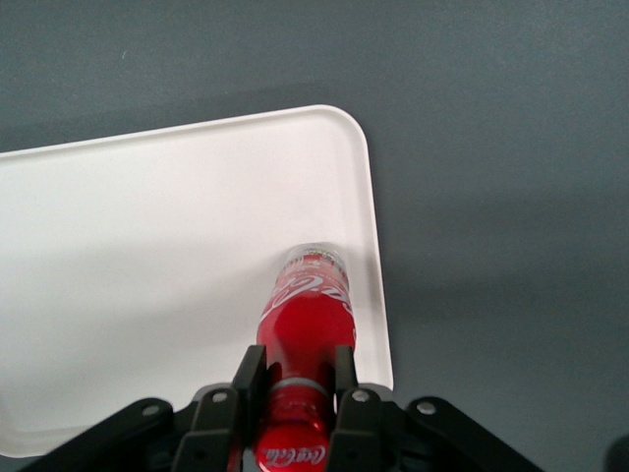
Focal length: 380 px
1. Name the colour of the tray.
White.
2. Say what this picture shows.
A black gripper is holding a red Coca-Cola bottle at the edge of a white tray on a grey surface.
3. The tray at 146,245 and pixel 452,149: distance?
Roughly 254mm.
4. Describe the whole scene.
A white tray with rounded corners sits on a plain dark grey surface, partly cut off at the left. A black two-fingered gripper reaches in from the bottom of the view and has a red Coca-Cola bottle between its fingers. Nothing else is on the visible part of the tray.
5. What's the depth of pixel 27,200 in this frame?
Roughly 299mm.
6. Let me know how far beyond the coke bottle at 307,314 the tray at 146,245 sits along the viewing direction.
Roughly 130mm.
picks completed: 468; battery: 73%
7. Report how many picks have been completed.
468 picks have been completed.
